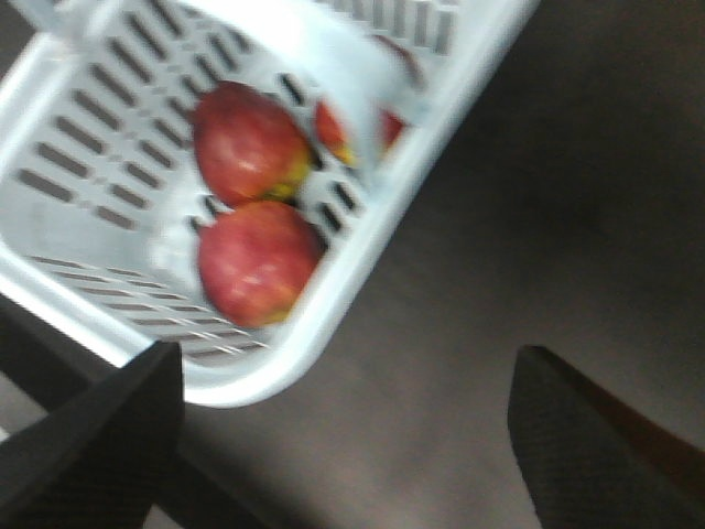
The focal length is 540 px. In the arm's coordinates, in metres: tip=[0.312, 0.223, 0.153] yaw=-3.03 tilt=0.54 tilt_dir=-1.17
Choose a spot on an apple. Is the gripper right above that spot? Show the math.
Apple: pixel (260, 252)
Where the gripper would land: (409, 348)
Offset right in the picture ≈ -0.083 m
Offset up in the picture ≈ 0.054 m
Picture right, in the arm's axes = (cos(yaw), sin(yaw)) = (cos(-3.03), sin(-3.03)) = (-0.994, -0.111)
Picture up, in the arm's axes = (-sin(yaw), cos(yaw)) = (0.111, -0.994)
Move = offset right × picture right + offset up × picture up = -0.083 × (-0.994, -0.111) + 0.054 × (0.111, -0.994) = (0.088, -0.044) m
New position = tip + move = (0.312, 0.223) + (0.088, -0.044) = (0.400, 0.179) m
Length of the move = √(0.088² + (-0.044)²) = 0.098 m
Lined up (within 0.02 m)? 0.098 ≥ 0.02, so no
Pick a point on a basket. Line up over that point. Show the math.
Basket: pixel (104, 193)
Where the gripper would land: (409, 348)
Offset right in the picture ≈ -0.178 m
Offset up in the picture ≈ 0.089 m
Picture right, in the arm's axes = (cos(yaw), sin(yaw)) = (cos(-3.03), sin(-3.03)) = (-0.994, -0.111)
Picture up, in the arm's axes = (-sin(yaw), cos(yaw)) = (0.111, -0.994)
Move = offset right × picture right + offset up × picture up = -0.178 × (-0.994, -0.111) + 0.089 × (0.111, -0.994) = (0.187, -0.069) m
New position = tip + move = (0.312, 0.223) + (0.187, -0.069) = (0.499, 0.154) m
Length of the move = √(0.187² + (-0.069)²) = 0.199 m
Already lined up (within 0.02 m)? 0.199 ≥ 0.02, so no
